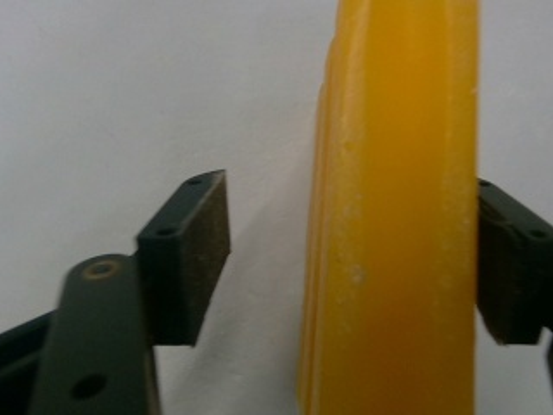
Is the gap between the camera and the orange block near <394, 208> smaller than 10 cm? True or false? -> true
How far is the white sheet near <75, 102> from me, looking through this camera? Measure in cm. No need to be exact. -> 15 cm
What distance separates the spot at <182, 383> from the camera? Measure in cm. No need to be exact. -> 13 cm
Quick sanity check: the spot at <389, 268> more than 10 cm out from the camera? True or false? -> false
Let me know the depth of the spot at <379, 386>. Measure in cm. No need to be exact. -> 6 cm
Give me the depth of the spot at <298, 134>. Measure in cm. No need to be exact. -> 14 cm
